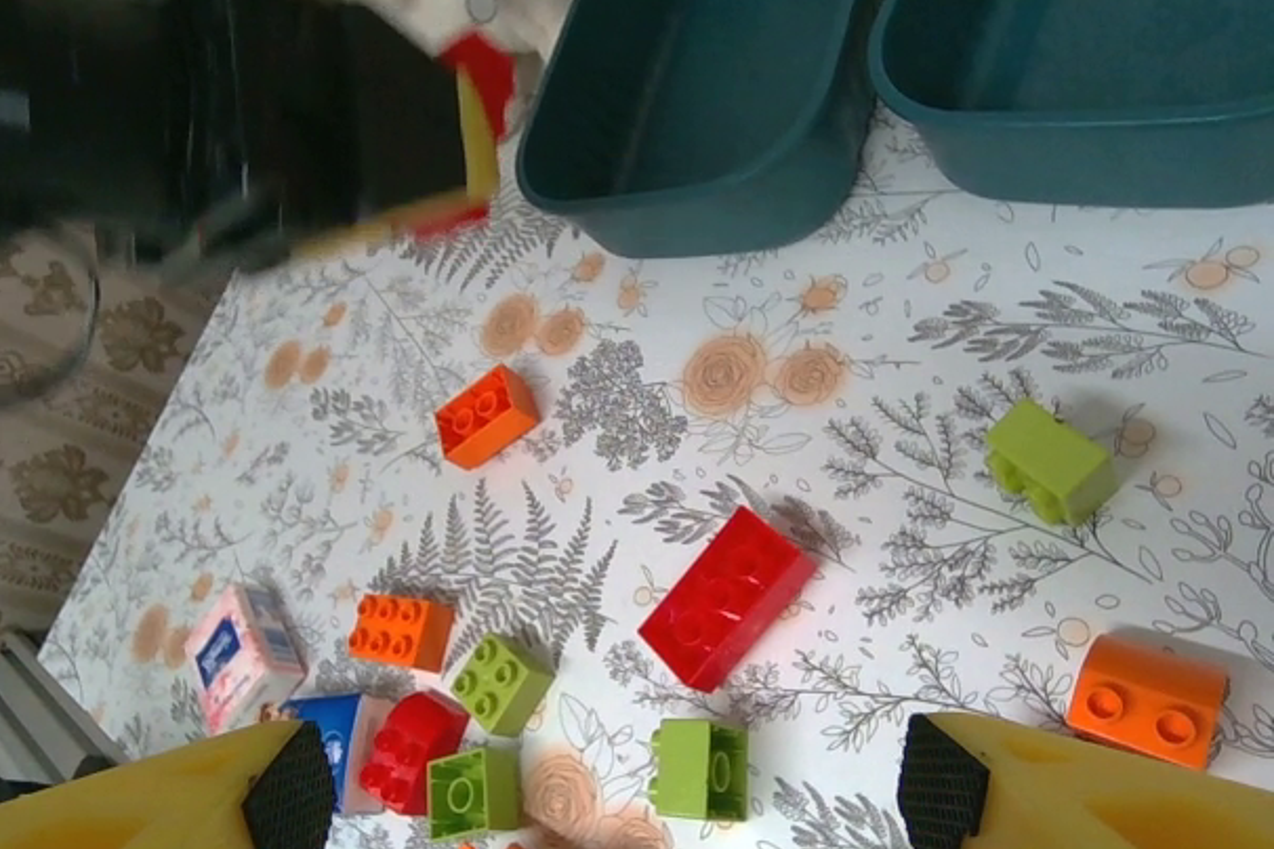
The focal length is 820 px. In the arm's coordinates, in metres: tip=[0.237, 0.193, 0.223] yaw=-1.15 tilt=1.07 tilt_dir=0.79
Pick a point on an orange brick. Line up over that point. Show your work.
Orange brick: at (1148, 696)
Spot straight below the gripper: (993, 841)
Offset right in the image ~ 0.053 m
Offset up in the image ~ 0.030 m
Image right, in the arm's axes = (cos(yaw), sin(yaw)) = (cos(-1.15), sin(-1.15)) = (0.408, -0.913)
Image up, in the arm's axes = (-sin(yaw), cos(yaw)) = (0.913, 0.408)
Move = offset right * image right + offset up * image up = 0.053 * (0.408, -0.913) + 0.030 * (0.913, 0.408) = (0.049, -0.036) m
Target = tip + move = (0.237, 0.193) + (0.049, -0.036) = (0.286, 0.157) m
Length of the move = sqrt(0.049**2 + (-0.036)**2) = 0.061 m
Lined up already (within 0.02 m)? 0.061 >= 0.02, so no
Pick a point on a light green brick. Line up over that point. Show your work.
Light green brick: at (1052, 457)
Spot straight below the gripper: (993, 841)
Offset right in the image ~ 0.048 m
Offset up in the image ~ 0.102 m
Image right, in the arm's axes = (cos(yaw), sin(yaw)) = (cos(-1.15), sin(-1.15)) = (0.408, -0.913)
Image up, in the arm's axes = (-sin(yaw), cos(yaw)) = (0.913, 0.408)
Move = offset right * image right + offset up * image up = 0.048 * (0.408, -0.913) + 0.102 * (0.913, 0.408) = (0.113, -0.002) m
Target = tip + move = (0.237, 0.193) + (0.113, -0.002) = (0.350, 0.191) m
Length of the move = sqrt(0.113**2 + (-0.002)**2) = 0.113 m
Lined up already (within 0.02 m)? 0.113 >= 0.02, so no
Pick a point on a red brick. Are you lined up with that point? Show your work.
Red brick: at (730, 595)
Spot straight below the gripper: (993, 841)
Offset right in the image ~ -0.067 m
Offset up in the image ~ 0.085 m
Image right, in the arm's axes = (cos(yaw), sin(yaw)) = (cos(-1.15), sin(-1.15)) = (0.408, -0.913)
Image up, in the arm's axes = (-sin(yaw), cos(yaw)) = (0.913, 0.408)
Move = offset right * image right + offset up * image up = -0.067 * (0.408, -0.913) + 0.085 * (0.913, 0.408) = (0.050, 0.096) m
Target = tip + move = (0.237, 0.193) + (0.050, 0.096) = (0.287, 0.289) m
Length of the move = sqrt(0.050**2 + 0.096**2) = 0.108 m
Lined up (within 0.02 m)? 0.108 >= 0.02, so no
